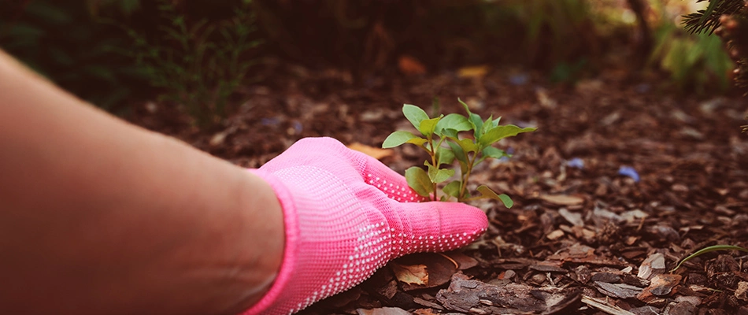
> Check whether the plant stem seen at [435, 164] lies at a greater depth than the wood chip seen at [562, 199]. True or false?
false
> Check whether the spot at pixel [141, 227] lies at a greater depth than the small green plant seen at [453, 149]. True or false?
false
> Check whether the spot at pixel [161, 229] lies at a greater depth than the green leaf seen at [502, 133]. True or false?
false
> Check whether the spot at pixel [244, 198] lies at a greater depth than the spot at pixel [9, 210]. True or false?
true
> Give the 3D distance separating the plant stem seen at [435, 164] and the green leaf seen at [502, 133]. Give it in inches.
2.2
